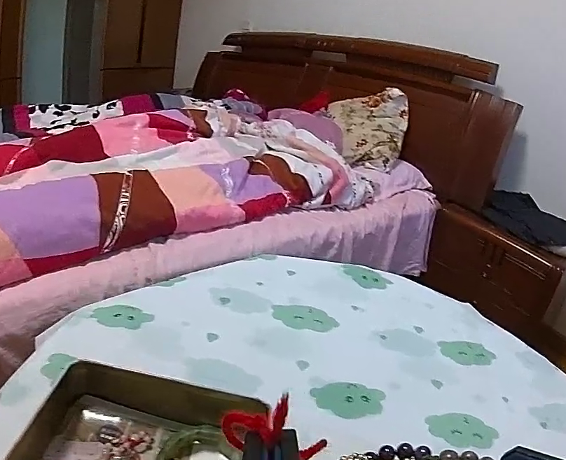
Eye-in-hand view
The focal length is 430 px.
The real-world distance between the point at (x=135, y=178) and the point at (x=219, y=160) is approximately 0.32 m.
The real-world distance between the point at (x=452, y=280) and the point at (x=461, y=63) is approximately 0.92 m.
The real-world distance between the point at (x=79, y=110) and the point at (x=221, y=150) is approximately 1.10 m.
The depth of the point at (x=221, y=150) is 1.29 m.
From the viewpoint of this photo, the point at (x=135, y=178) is 0.97 m away.
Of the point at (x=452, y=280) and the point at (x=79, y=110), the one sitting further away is the point at (x=79, y=110).
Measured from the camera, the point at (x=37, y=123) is 1.69 m away.
